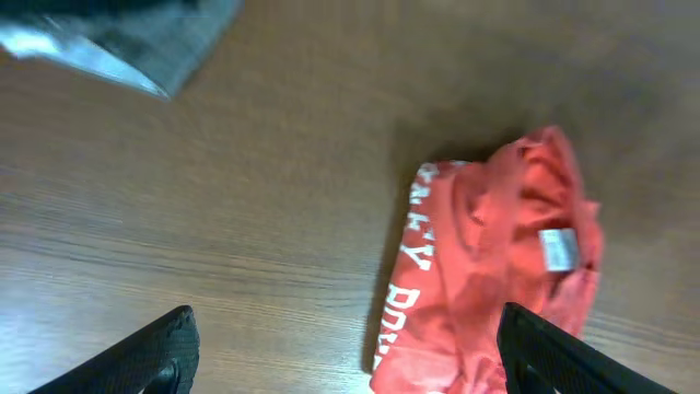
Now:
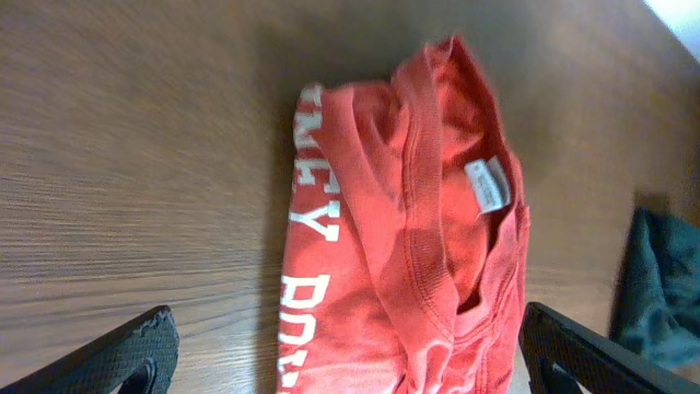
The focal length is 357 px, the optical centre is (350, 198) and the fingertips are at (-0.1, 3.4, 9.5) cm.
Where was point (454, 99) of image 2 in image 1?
[543, 177]
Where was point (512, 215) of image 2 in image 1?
[576, 276]
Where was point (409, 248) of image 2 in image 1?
[477, 287]
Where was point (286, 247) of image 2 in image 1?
[394, 266]
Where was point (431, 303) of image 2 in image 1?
[485, 327]
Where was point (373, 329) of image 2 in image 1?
[443, 333]
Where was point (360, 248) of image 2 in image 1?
[442, 279]
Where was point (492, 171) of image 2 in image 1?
[565, 239]
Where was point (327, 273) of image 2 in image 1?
[418, 289]
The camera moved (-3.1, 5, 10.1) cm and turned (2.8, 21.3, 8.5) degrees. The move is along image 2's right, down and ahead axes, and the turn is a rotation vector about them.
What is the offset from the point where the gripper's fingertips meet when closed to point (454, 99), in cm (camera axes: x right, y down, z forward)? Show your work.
In image 1: (543, 177)
Lens distortion: small
Corrected for the turn = (543, 177) rotated by (-2.8, -21.3, -8.5) degrees = (391, 180)
Shift in y = 180 - 99 = 81 px
Pixels from centre = 180 - 198 = -18 px
Depth = (focal length · move down - pixels from centre · move ahead) / shift = (357 · 5 - (-18) · 10.1) / 81 = (1785 - (-181.8)) / 81 = 1966.8 / 81 = 24.3 cm
Right of the camera = (x - centre x) · depth / focal length = (454 - 350) · 24.3 / 357 = 7.1 cm
Down from the camera = (y - centre y) · depth / focal length = (99 - 198) · 24.3 / 357 = -6.7 cm
From the fingertips = (right, down, depth) - fingertips = (7.1, -6.7, 24.3) - (-0.1, 3.4, 9.5) = (7.2, -10.1, 14.8) cm
If I closed now, would that point be between the fingertips? no
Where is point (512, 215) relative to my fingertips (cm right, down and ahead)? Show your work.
In image 1: (576, 276)
Lens distortion: small
Corrected for the turn = (576, 276) rotated by (-2.8, -21.3, -8.5) degrees = (430, 261)
Shift in x = 430 - 512 = -82 px
Pixels from centre = 430 - 350 = 80 px
Depth = (focal length · move right - pixels from centre · move ahead) / shift = (357 · (-3.1) - 80 · 10.1) / (-82) = (-1106.7 - 808) / (-82) = -1914.7 / (-82) = 23.4 cm
Right of the camera = (x - centre x) · depth / focal length = (512 - 350) · 23.4 / 357 = 10.6 cm
Down from the camera = (y - centre y) · depth / focal length = (215 - 198) · 23.4 / 357 = 1.1 cm
From the fingertips = (right, down, depth) - fingertips = (10.6, 1.1, 23.4) - (-0.1, 3.4, 9.5) = (10.7, -2.3, 13.9) cm
If I closed now, would that point be between the fingertips? no
